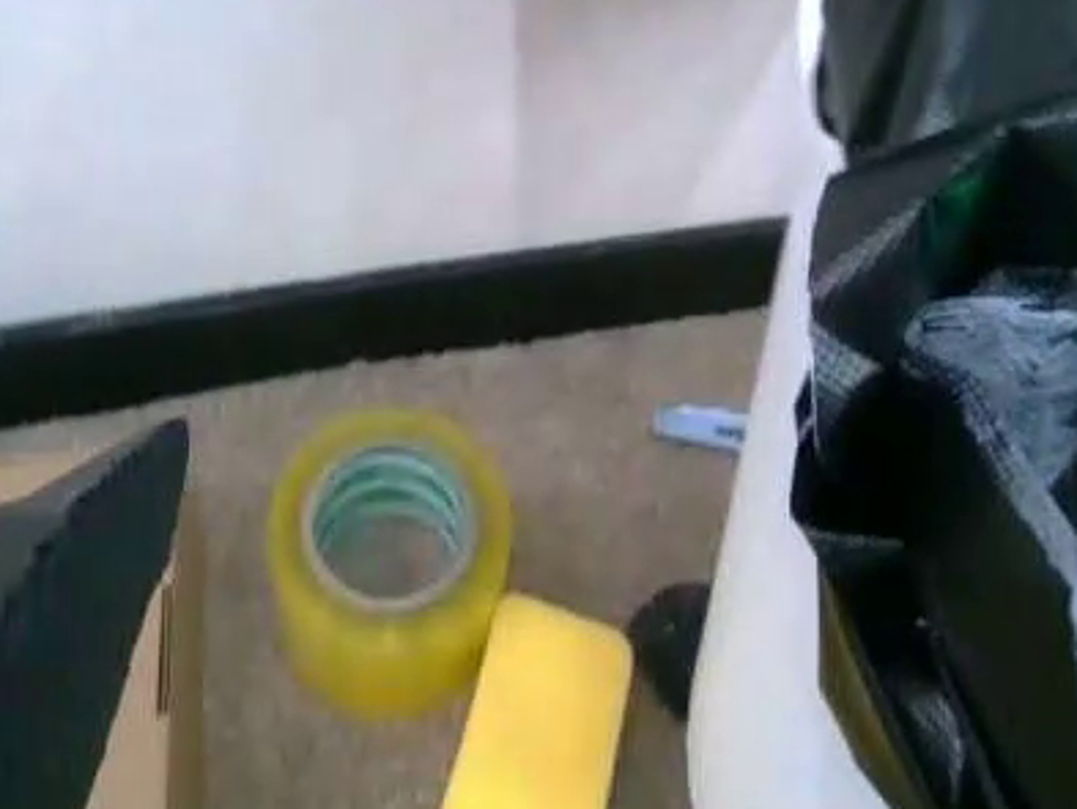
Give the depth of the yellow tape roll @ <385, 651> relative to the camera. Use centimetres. around 41.1 cm
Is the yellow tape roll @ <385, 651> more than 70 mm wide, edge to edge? yes
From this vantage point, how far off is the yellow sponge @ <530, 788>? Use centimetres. around 38.7 cm
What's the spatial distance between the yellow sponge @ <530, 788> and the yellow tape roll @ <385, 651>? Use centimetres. around 8.1 cm
